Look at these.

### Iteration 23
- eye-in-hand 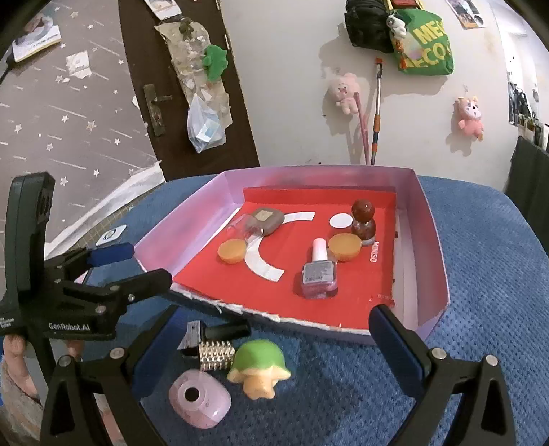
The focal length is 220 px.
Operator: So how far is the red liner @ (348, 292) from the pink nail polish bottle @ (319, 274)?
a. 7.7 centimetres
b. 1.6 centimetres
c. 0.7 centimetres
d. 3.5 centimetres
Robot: d

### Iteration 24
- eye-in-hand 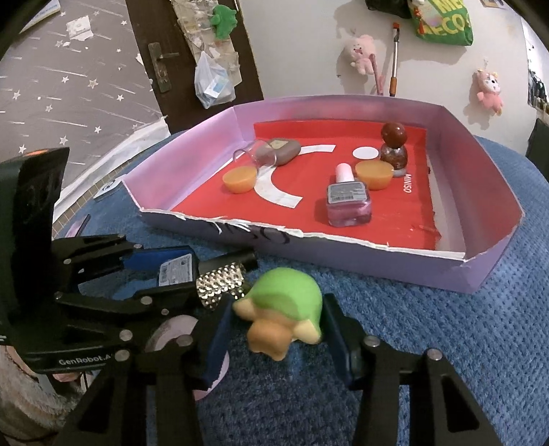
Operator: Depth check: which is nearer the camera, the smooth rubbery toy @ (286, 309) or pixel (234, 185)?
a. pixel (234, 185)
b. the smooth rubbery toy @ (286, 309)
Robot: b

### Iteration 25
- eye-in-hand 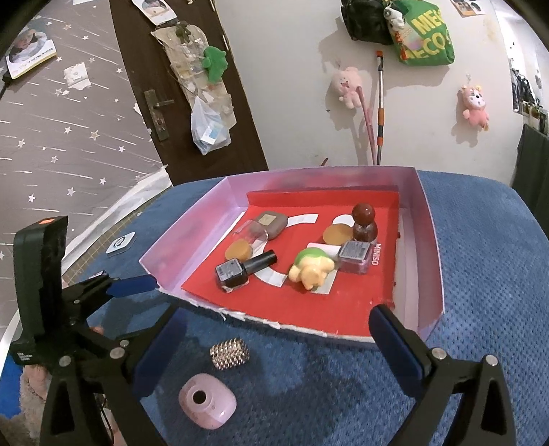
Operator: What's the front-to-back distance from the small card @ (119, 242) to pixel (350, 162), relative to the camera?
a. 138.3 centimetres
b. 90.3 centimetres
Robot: b
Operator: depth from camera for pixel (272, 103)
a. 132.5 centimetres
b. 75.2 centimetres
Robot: a

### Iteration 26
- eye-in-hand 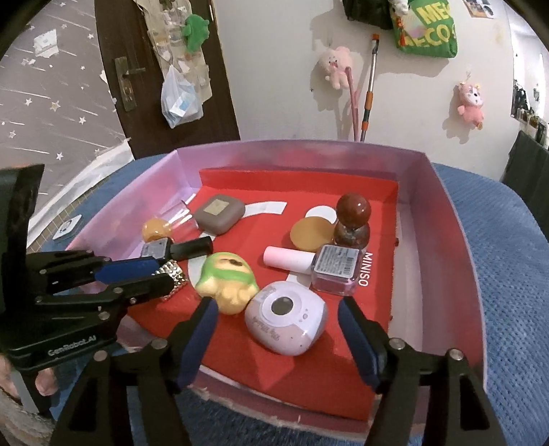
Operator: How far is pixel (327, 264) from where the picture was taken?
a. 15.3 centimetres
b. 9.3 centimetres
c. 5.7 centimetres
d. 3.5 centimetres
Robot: a
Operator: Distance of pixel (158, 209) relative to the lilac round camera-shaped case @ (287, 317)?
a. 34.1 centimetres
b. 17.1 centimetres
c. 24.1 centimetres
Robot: c
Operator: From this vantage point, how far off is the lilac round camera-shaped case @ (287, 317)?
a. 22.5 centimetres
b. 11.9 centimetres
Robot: b
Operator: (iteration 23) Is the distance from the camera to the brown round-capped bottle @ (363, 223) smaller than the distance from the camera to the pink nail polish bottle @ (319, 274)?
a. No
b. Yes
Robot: a
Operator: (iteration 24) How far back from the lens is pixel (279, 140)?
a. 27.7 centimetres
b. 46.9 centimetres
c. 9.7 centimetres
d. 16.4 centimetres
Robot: a
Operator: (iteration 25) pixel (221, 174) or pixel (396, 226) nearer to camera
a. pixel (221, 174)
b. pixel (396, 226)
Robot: b
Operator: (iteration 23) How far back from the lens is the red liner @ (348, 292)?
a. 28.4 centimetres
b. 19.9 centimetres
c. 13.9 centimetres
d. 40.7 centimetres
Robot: b
